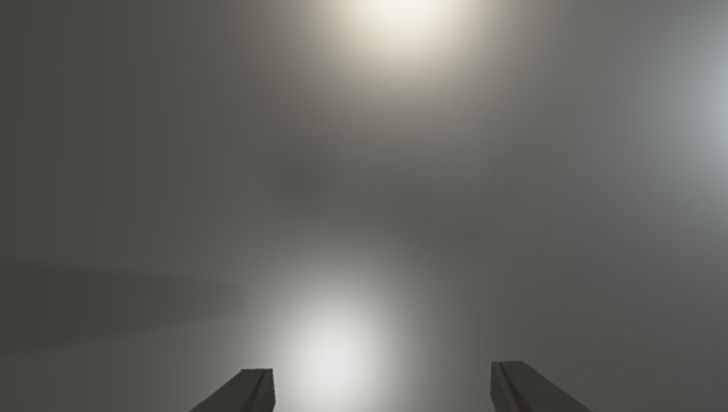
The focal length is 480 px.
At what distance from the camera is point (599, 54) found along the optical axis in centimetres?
15.4

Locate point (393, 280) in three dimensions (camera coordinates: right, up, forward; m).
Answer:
(0.011, -0.028, 0.174)

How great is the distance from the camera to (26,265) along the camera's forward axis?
17.5 centimetres

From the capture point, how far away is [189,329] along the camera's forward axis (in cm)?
18.0

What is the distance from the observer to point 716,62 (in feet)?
0.506

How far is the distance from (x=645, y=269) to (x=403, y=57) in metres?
0.118

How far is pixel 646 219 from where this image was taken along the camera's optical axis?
0.549 feet

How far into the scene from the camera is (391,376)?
0.603 feet

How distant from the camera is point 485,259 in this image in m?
0.172

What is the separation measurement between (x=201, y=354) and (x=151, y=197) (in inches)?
2.44

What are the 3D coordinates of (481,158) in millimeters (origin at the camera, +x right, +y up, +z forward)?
(41, 16, 163)

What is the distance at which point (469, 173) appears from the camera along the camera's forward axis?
0.540 ft

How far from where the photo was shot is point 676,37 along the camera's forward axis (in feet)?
0.501

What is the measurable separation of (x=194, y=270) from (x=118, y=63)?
74 millimetres

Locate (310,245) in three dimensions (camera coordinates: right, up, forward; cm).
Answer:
(-1.9, -1.4, 17.2)
